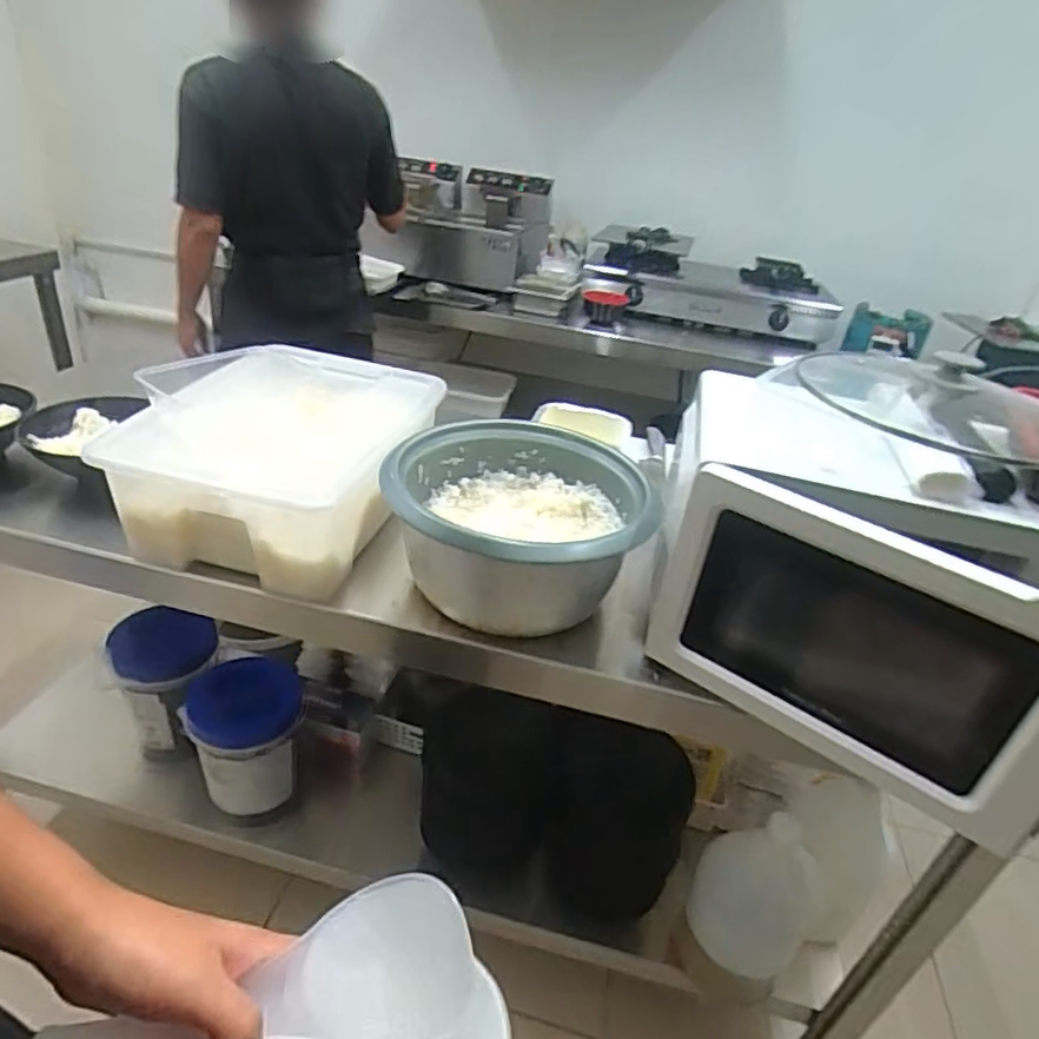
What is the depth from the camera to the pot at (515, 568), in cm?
79.0
